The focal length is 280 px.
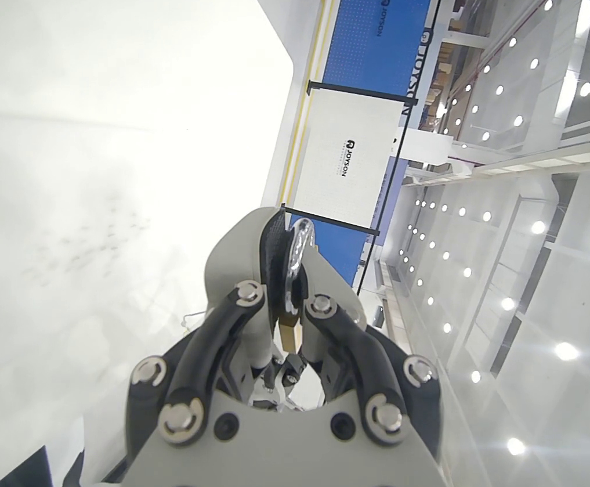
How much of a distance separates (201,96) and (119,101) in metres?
0.130

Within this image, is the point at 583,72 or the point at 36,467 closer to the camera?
the point at 36,467

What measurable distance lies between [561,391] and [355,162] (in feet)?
19.628

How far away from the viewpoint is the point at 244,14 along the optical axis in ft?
1.253

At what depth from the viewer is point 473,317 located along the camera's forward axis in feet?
23.271

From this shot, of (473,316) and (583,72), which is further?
(473,316)

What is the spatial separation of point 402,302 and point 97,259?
30.813 feet

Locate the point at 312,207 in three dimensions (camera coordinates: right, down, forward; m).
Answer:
(0.211, -0.421, 3.239)

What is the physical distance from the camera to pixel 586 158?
4.814 m

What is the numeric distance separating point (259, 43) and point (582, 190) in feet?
24.367

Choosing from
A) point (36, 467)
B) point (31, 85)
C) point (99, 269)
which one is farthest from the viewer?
point (36, 467)

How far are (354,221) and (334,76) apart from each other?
1.556 meters

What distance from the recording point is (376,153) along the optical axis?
2.905 meters

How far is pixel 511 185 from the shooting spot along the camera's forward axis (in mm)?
6765

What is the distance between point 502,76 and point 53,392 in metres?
10.064

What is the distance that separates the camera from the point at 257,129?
0.553 m

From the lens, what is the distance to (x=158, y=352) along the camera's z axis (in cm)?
47.2

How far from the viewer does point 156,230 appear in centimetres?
36.0

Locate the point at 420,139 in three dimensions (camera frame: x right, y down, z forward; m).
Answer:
(3.301, -2.746, 7.164)

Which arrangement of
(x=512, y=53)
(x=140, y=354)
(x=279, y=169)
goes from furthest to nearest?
(x=512, y=53) → (x=279, y=169) → (x=140, y=354)

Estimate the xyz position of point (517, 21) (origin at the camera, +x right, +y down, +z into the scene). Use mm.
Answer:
(5567, -5511, 6232)

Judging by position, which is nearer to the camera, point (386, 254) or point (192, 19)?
point (192, 19)

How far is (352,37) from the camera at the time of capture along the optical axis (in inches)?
105.93
